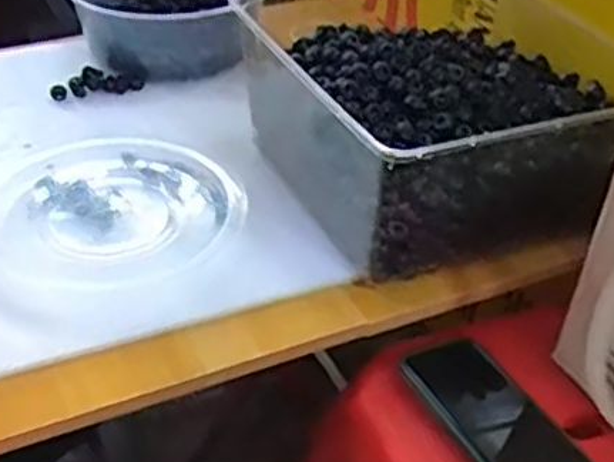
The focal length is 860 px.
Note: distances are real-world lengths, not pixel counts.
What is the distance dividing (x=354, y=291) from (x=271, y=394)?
381 mm

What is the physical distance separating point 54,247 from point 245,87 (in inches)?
10.27

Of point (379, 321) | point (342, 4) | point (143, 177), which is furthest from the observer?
point (342, 4)

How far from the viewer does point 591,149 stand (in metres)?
0.688

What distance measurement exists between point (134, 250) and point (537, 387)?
1.137 feet

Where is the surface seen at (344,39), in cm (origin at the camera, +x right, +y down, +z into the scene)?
(3.3, -17.2, 77.7)

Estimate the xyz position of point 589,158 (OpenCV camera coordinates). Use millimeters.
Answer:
(224, -57, 692)

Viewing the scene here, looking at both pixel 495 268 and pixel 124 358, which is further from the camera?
pixel 495 268

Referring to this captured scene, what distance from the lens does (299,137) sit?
0.797 meters

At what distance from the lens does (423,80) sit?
728 millimetres

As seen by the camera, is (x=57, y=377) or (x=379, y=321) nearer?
(x=57, y=377)

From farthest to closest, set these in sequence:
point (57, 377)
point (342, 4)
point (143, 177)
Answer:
point (342, 4) > point (143, 177) > point (57, 377)

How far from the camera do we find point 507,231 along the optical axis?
70.7cm

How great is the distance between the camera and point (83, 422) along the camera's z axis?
59.7cm

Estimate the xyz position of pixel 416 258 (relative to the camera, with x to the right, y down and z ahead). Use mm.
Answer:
(87, 22, 685)

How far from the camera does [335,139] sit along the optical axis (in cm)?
74.1

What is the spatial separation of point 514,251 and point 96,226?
1.172 ft

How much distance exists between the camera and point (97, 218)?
0.745m

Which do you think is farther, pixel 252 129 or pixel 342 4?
pixel 342 4

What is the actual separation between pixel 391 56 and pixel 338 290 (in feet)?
0.680

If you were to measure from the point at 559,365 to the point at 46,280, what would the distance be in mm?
430

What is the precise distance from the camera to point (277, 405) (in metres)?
1.046

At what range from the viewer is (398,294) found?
695 mm
